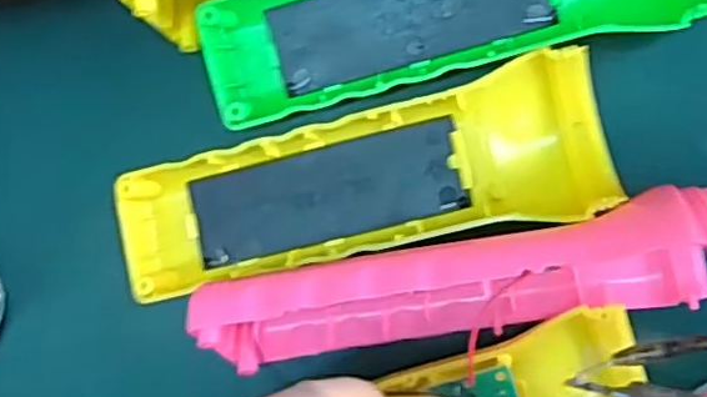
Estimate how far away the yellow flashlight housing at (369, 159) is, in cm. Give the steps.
Endpoints: (121, 246), (601, 120)
Physical size ≈ 15.6 cm
Apparent size = √((601 - 121)² + (246 - 120)²) = 496 px
Focal length ≈ 760 px
Distance = focal length × physical size / apparent size = 760 × 15.6 / 496 = 23.9 cm
